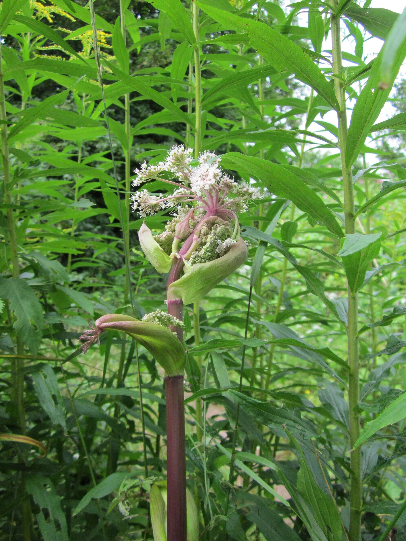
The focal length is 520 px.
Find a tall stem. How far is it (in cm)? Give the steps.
Position in the image: (350, 295)
Edges: (335, 0), (358, 538)
Span in pixels = sqrt((358 - 335)^2 + (538 - 0)^2) = 538 px
Physical span ≈ 50.5 cm
Depth = focal length * physical span / span in pixels = 520 * 50.5 / 538 = 48.8 cm
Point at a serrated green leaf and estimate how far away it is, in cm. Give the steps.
Position in the image: (284, 186)
Edges: (230, 152), (342, 233)
Span in pixels = sqrt((342 - 230)^2 + (233 - 152)^2) = 138 px
Physical span ≈ 11.8 cm
Depth = focal length * physical span / span in pixels = 520 * 11.8 / 138 = 44.5 cm
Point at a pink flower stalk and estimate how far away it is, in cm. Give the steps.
Position in the image: (193, 209)
Edges: (180, 314), (187, 149)
Span in pixels = sqrt((187 - 180)^2 + (314 - 149)^2) = 165 px
Physical span ≈ 13.6 cm
Depth = focal length * physical span / span in pixels = 520 * 13.6 / 165 = 42.9 cm
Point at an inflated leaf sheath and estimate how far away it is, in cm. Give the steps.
Position in the image: (150, 340)
Edges: (105, 315), (185, 361)
Span in pixels = sqrt((185 - 105)^2 + (361 - 315)^2) = 92 px
Physical span ≈ 6.5 cm
Depth = focal length * physical span / span in pixels = 520 * 6.5 / 92 = 36.7 cm
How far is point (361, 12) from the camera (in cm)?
50.5
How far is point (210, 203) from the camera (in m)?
0.42
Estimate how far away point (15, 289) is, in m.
0.56
